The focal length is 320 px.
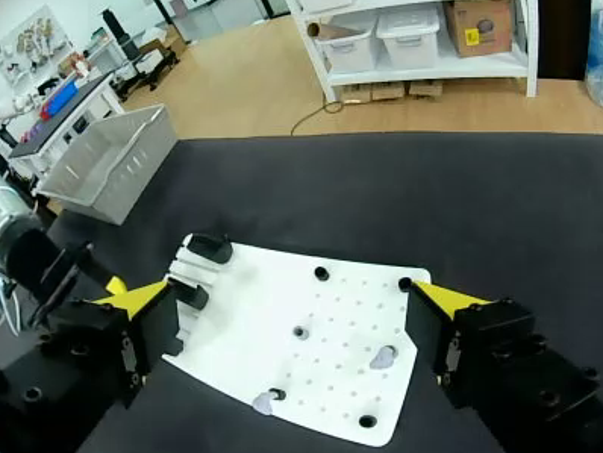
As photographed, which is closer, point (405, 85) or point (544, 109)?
point (544, 109)

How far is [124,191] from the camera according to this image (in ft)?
1.611

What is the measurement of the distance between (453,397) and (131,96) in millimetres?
4314

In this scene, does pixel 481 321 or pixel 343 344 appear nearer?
pixel 481 321

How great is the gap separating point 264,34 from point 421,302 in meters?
3.480

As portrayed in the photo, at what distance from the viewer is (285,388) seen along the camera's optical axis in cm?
25.5

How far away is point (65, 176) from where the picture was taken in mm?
619

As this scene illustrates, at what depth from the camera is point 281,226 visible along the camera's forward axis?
36.6 cm

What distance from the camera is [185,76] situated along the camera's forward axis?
9.810ft

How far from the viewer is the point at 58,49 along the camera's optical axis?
3.063 metres

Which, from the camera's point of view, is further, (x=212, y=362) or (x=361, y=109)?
(x=361, y=109)

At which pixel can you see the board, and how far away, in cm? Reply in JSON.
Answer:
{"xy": [323, 344], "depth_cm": 26.7}

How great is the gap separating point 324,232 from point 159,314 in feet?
0.833

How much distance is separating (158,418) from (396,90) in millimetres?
1709

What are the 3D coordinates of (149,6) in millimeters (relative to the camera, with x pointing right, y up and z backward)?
(-2233, 3049, -3410)

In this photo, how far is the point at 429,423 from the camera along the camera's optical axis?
0.658 ft

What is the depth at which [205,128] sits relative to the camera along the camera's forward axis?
2135 mm

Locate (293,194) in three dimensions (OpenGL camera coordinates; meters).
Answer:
(-0.010, 0.038, -0.388)
